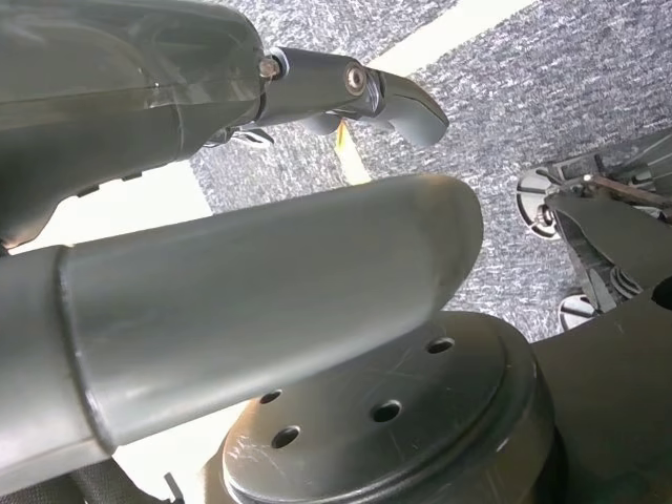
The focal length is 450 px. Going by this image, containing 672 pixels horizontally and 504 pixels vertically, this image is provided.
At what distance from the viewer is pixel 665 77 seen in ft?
1.355

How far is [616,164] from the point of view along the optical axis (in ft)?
1.513

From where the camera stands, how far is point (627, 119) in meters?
0.442

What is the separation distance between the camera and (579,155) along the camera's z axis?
1.574ft

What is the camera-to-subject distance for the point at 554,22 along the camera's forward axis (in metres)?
0.446
